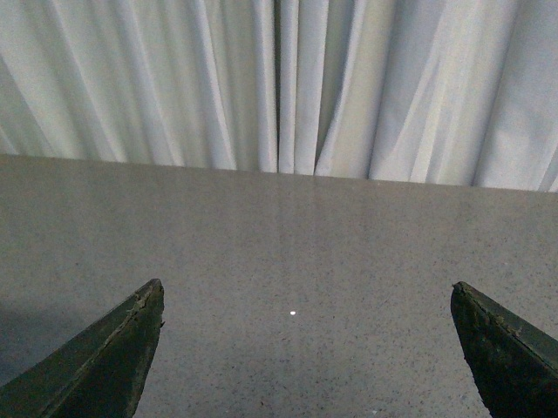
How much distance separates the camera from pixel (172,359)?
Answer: About 34.1 cm from the camera.
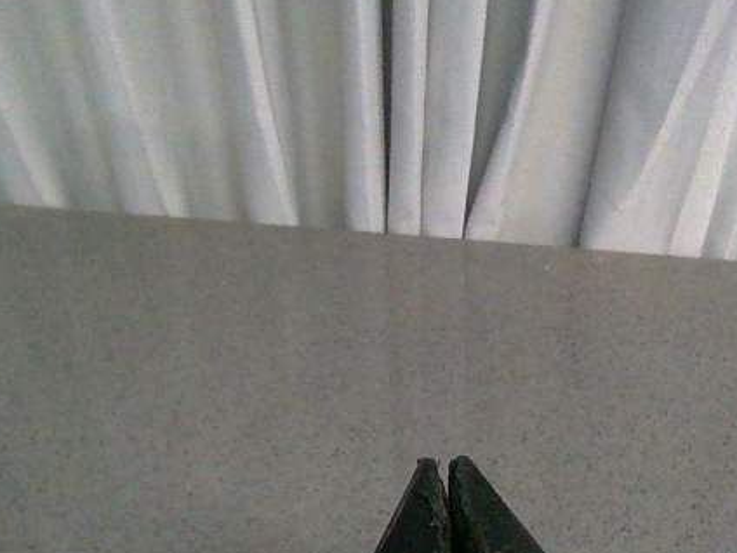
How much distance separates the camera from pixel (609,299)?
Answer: About 53.7 cm from the camera.
